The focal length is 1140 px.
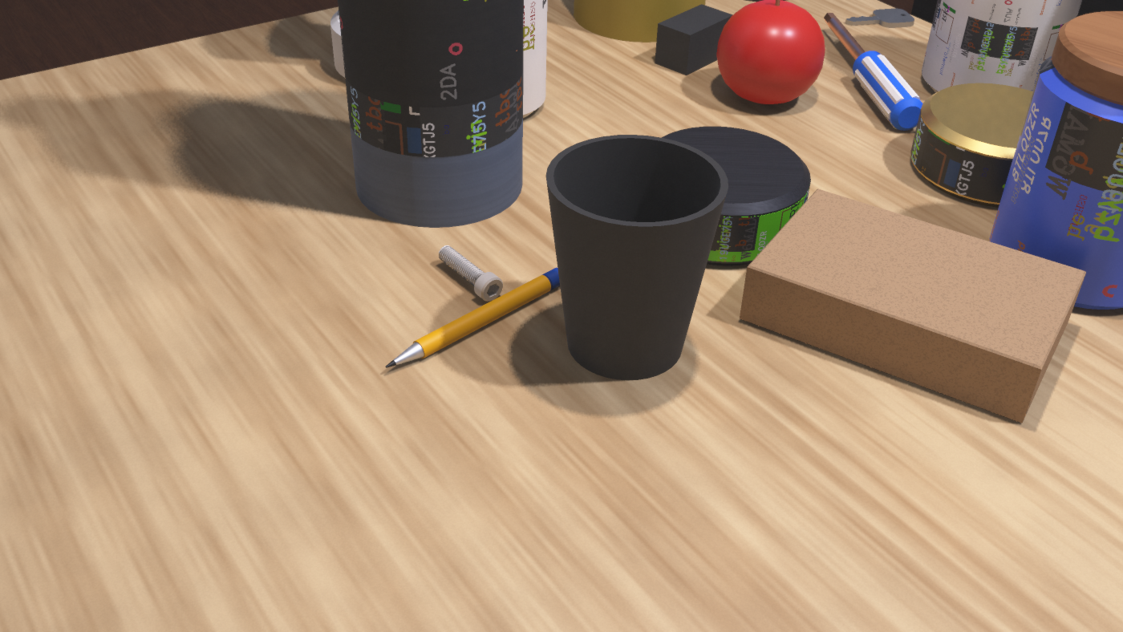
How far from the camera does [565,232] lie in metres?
0.442

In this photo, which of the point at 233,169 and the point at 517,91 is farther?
the point at 233,169

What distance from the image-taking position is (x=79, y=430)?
44.7 centimetres

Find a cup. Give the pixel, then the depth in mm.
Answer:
(632, 263), 434 mm

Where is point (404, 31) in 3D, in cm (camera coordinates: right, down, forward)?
(-7.0, -12.7, 51.0)

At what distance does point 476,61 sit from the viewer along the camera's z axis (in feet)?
1.722

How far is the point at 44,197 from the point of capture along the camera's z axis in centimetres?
58.5

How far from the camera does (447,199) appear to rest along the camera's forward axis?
0.562 metres

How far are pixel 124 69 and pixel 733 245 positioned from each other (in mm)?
409

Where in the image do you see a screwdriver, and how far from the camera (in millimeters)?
(880, 80), 677 millimeters

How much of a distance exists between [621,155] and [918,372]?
0.506 ft

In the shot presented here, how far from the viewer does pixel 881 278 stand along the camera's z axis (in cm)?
49.2

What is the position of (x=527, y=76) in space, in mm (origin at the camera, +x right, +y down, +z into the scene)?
(-19, -136, 646)

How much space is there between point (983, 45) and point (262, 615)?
1.693 ft

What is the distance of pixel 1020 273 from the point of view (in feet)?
1.633

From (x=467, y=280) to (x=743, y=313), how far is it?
128 mm

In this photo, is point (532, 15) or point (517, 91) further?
point (532, 15)

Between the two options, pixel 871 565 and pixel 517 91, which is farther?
pixel 517 91

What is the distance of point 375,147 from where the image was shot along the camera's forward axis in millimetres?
554
